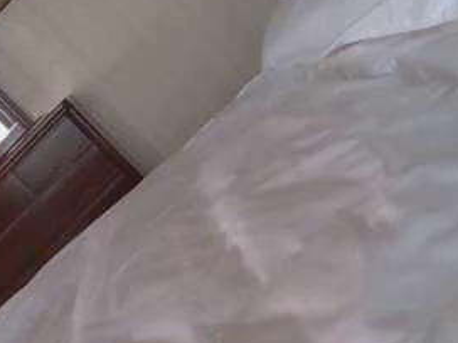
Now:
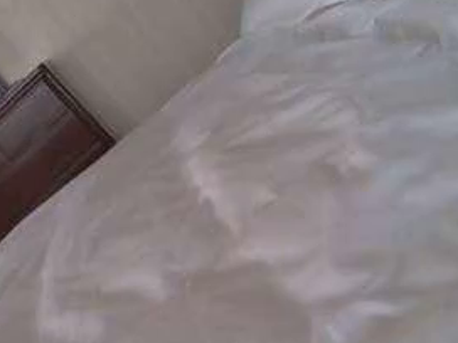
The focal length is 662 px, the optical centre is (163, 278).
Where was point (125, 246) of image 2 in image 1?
[154, 292]
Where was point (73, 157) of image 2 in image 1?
[98, 189]
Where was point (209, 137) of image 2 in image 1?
[234, 180]
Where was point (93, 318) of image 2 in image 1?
out of view
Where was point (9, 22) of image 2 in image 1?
[32, 60]
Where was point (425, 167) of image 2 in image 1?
[454, 222]
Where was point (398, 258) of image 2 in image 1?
[430, 318]
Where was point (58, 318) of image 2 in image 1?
out of view
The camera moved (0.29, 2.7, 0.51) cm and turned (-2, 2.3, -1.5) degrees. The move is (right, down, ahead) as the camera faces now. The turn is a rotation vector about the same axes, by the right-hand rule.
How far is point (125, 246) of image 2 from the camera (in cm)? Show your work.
Match in image 1: (154, 292)
Lens distortion: small
Corrected for the turn = (154, 292) rotated by (2, -2.3, 1.5) degrees = (127, 268)
Shift in y = 268 − 246 = 22 px
Pixels from centre = 268 − 278 = -10 px
Depth = (focal length × move down − pixels from centre × move ahead) / shift = (662 × 2.7 − (-10) × 0.51) / 22 = (1787.4 − (-5.1)) / 22 = 1792.5 / 22 = 81.5 cm
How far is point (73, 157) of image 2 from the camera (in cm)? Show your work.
Match in image 1: (98, 189)
Lens distortion: small
Corrected for the turn = (98, 189) rotated by (2, -2.3, 1.5) degrees = (73, 163)
Shift in y = 163 − 157 = 6 px, too small to triangulate
Depth by eye ≈ 296.9 cm
